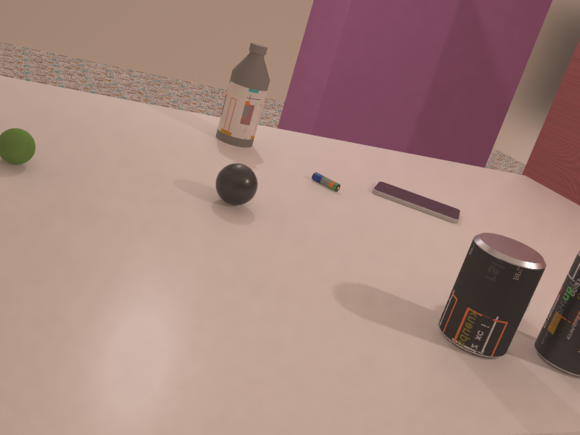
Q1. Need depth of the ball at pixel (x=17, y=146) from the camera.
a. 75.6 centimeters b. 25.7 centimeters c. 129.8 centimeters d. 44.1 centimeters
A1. a.

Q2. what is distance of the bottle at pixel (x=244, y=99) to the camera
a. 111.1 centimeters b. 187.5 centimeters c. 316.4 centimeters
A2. a.

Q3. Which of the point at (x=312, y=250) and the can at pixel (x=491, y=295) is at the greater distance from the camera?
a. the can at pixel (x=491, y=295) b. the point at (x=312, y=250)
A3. b.

